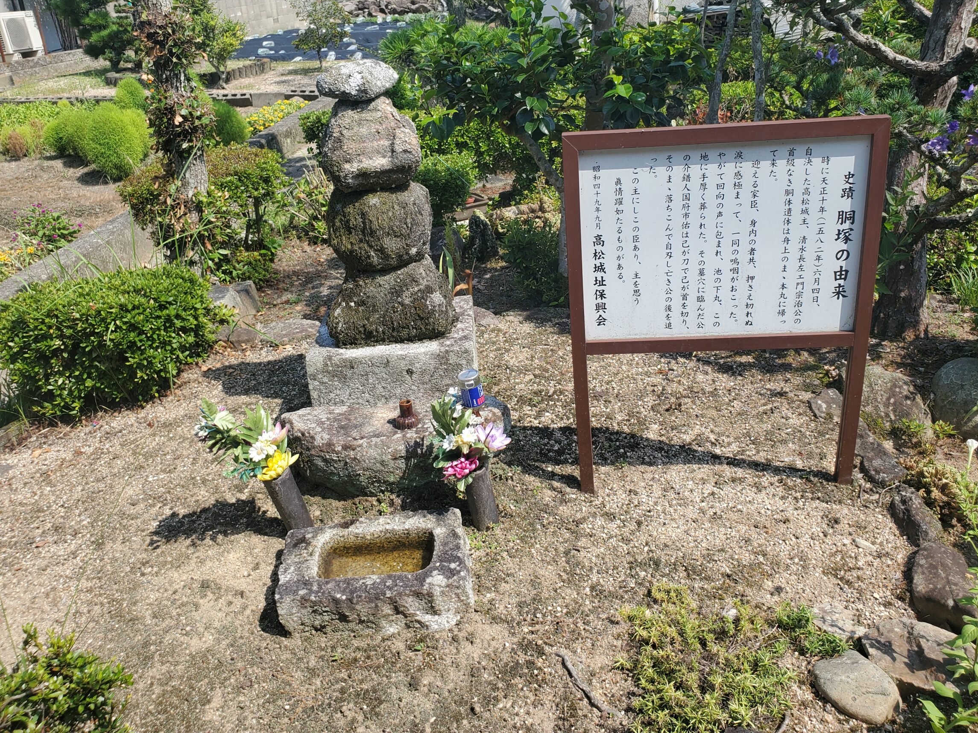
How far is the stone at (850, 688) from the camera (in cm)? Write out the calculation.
Endpoints: (815, 663), (892, 715)
Real span ≈ 18.7 cm
Span in pixels = √((892 − 815)² + (715 − 663)²) = 93 px
Focal length ≈ 820 px
Depth = focal length × real span / span in pixels = 820 × 18.7 / 93 = 164.9 cm
